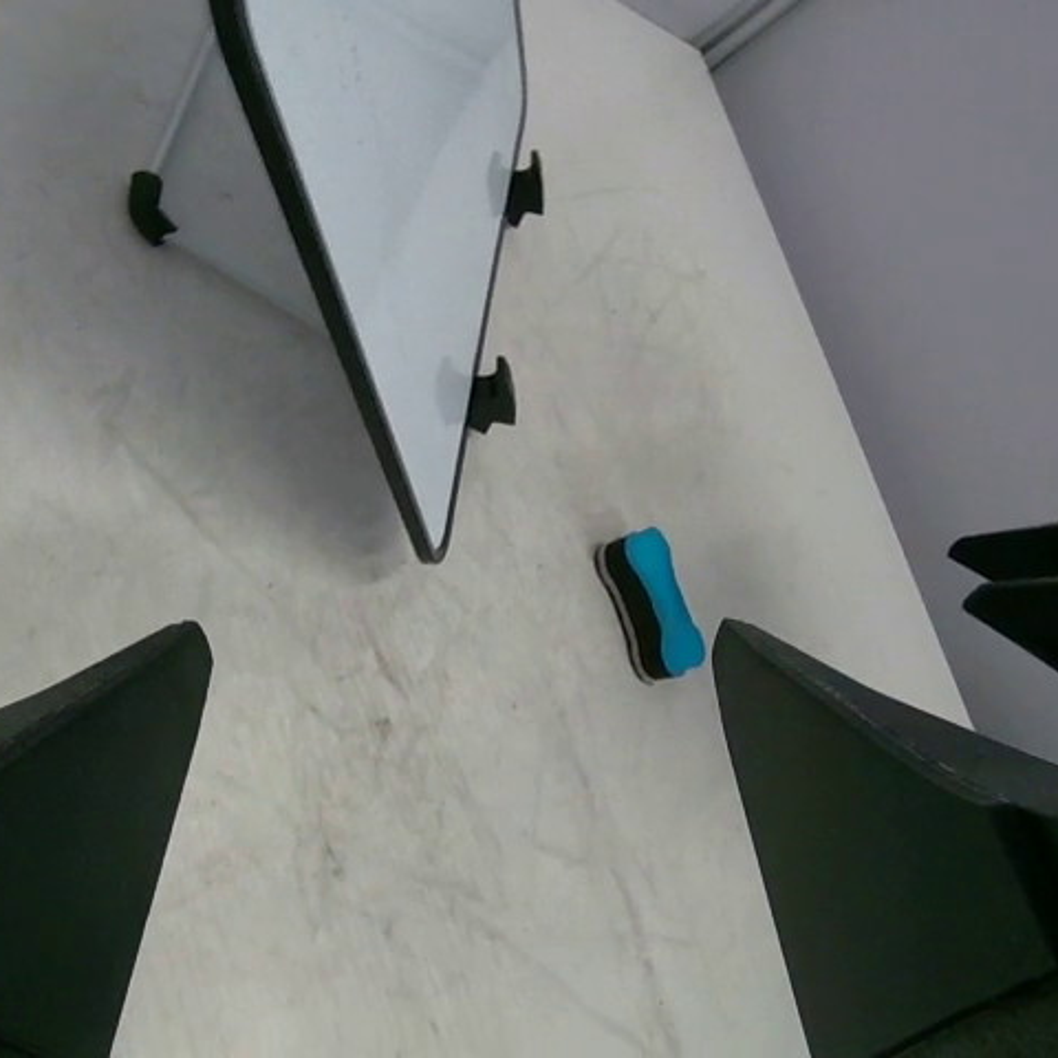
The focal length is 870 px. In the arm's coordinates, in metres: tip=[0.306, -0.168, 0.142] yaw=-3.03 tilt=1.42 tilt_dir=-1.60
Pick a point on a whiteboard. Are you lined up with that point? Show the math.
Whiteboard: pixel (386, 104)
Spot straight below the gripper: (137, 772)
Error right in the picture: about -0.003 m
Error up in the picture: about 0.169 m
Picture right, in the arm's axes = (cos(yaw), sin(yaw)) = (cos(-3.03), sin(-3.03)) = (-0.994, -0.111)
Picture up, in the arm's axes = (-sin(yaw), cos(yaw)) = (0.111, -0.994)
Move = error right * picture right + error up * picture up = -0.003 * (-0.994, -0.111) + 0.169 * (0.111, -0.994) = (0.022, -0.168) m
Goal = tip + move = (0.306, -0.168) + (0.022, -0.168) = (0.328, -0.336) m
Length of the move = sqrt(0.022^2 + (-0.168)^2) = 0.169 m
Lined up (within 0.02 m)? 0.169 >= 0.02, so no
